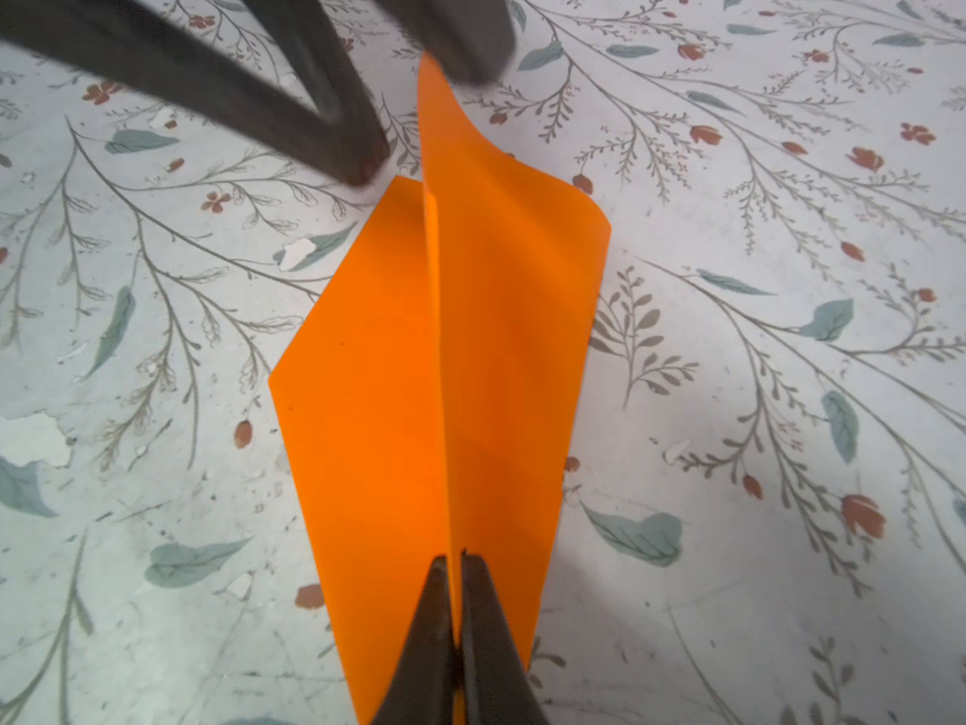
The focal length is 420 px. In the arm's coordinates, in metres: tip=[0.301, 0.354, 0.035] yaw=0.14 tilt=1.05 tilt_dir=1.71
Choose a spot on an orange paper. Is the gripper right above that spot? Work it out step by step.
Orange paper: pixel (423, 383)
Spot straight below the gripper: (456, 588)
Offset right in the picture ≈ -0.011 m
Offset up in the picture ≈ 0.054 m
Picture right, in the arm's axes = (cos(yaw), sin(yaw)) = (cos(0.14), sin(0.14)) = (0.990, 0.140)
Picture up, in the arm's axes = (-sin(yaw), cos(yaw)) = (-0.140, 0.990)
Move = offset right × picture right + offset up × picture up = -0.011 × (0.990, 0.140) + 0.054 × (-0.140, 0.990) = (-0.018, 0.052) m
Goal = tip + move = (0.301, 0.354) + (-0.018, 0.052) = (0.283, 0.406) m
Distance to move = √((-0.018)² + 0.052²) = 0.055 m
Lined up (within 0.02 m)? 0.055 ≥ 0.02, so no
